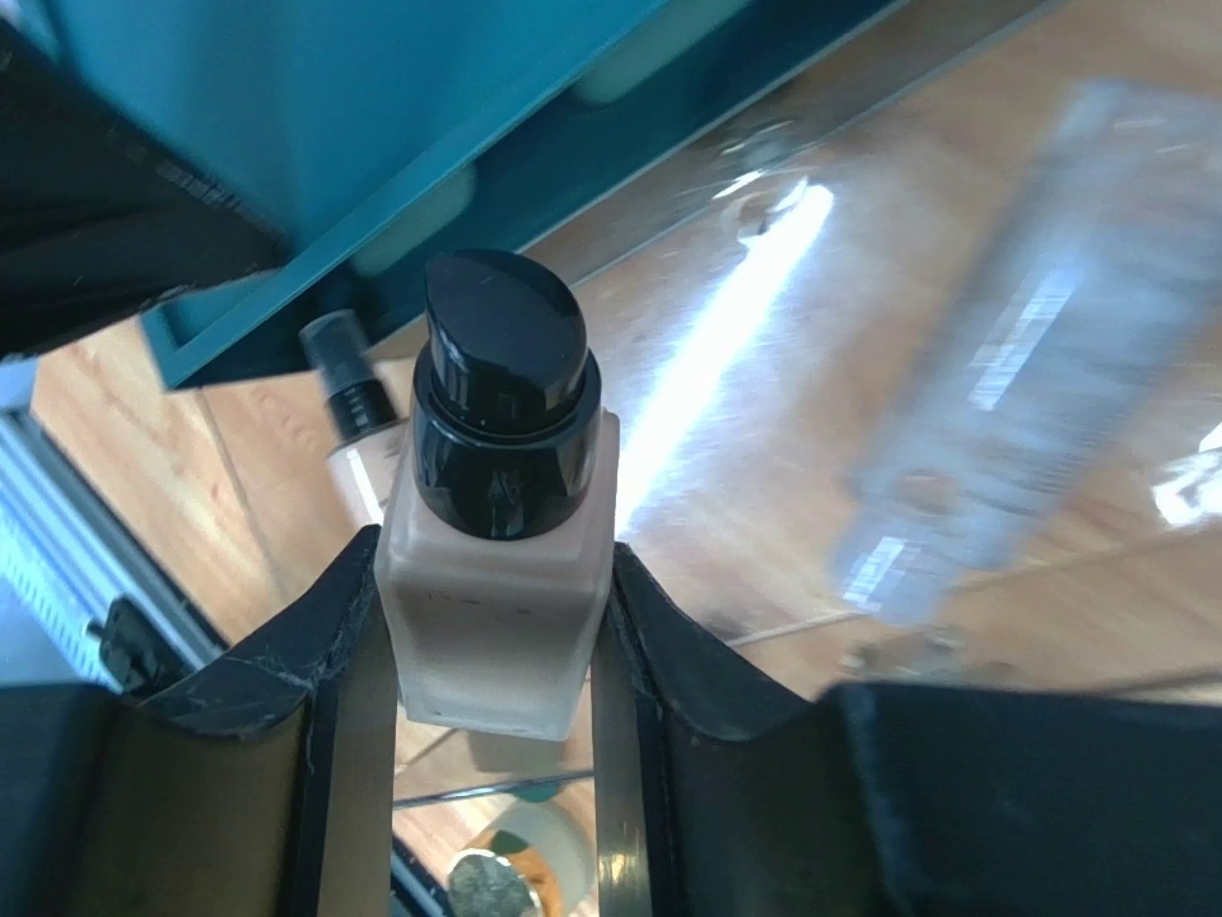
Suppose the lens is sharp at the distance of the beige bottle seen at (497, 533). Is the cream-gold bottle seen at (360, 462) blurry from being behind the focus or in front of the focus?
behind the focus

If the image is split into two equal columns numbered 0 and 1 from the left, which holds the cream-gold bottle seen at (360, 462), column 1 or column 0?
column 0

